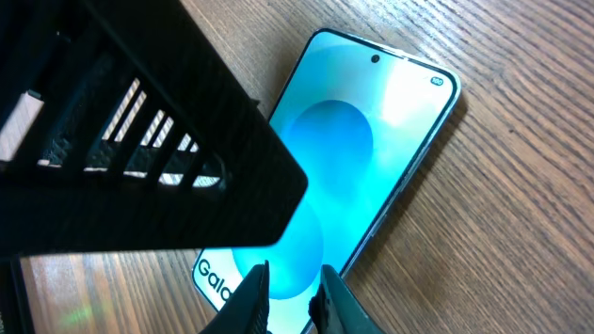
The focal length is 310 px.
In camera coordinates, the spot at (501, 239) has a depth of 10.5 cm.
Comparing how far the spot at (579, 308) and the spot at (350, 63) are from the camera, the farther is the spot at (350, 63).
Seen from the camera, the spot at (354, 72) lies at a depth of 12.7 cm.
